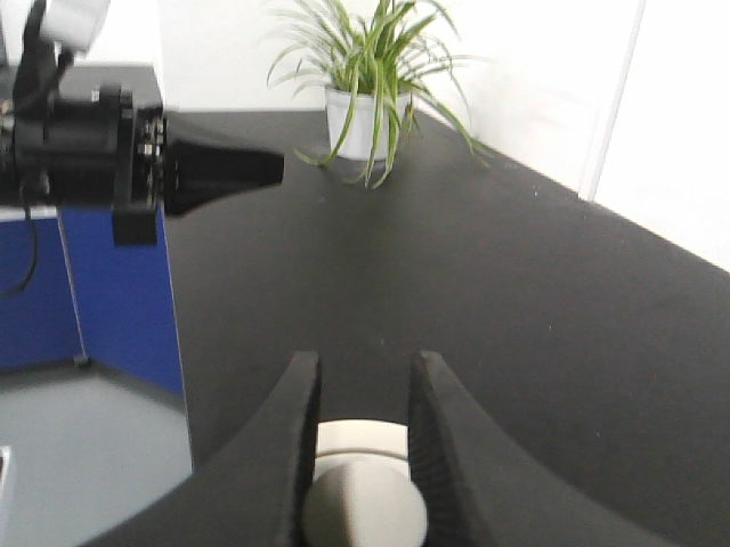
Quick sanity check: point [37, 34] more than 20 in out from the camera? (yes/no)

No.

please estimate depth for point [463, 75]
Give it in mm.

Approximately 1407 mm.

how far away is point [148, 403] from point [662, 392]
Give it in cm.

Approximately 136.1 cm.

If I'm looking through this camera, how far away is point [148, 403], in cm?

Approximately 155.0 cm.

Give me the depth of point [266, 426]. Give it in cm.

Approximately 8.9 cm.

